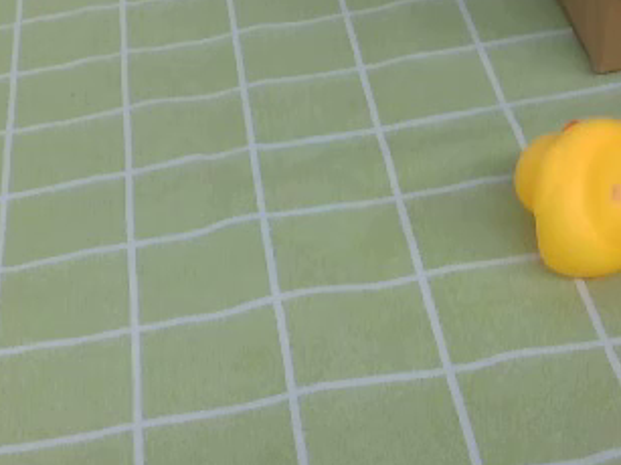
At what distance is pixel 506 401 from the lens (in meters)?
0.36

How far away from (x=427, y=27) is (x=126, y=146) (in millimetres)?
136

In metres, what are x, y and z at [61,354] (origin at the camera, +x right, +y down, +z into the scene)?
(-0.081, 0.040, 0.396)

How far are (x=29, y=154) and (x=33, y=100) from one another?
0.118 ft

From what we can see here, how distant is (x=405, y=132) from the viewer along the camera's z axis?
458mm

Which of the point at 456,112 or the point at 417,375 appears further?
the point at 456,112

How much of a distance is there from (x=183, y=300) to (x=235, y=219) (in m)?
0.04

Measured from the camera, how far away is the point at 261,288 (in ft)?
1.34

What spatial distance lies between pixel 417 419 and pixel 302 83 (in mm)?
172

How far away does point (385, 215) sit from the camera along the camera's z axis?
0.43 m

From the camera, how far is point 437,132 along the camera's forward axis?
456 mm

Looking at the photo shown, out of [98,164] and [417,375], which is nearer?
[417,375]

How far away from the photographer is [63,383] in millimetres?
387

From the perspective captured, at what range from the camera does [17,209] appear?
450mm

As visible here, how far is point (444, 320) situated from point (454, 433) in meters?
0.04

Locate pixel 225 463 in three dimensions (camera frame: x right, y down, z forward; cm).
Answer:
(-2.5, 6.8, 35.9)

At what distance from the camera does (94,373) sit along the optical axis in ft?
1.28

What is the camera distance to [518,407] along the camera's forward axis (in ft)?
1.19

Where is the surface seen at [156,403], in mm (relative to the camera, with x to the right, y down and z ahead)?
(-48, 53, 378)

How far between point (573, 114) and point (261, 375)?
0.16 metres
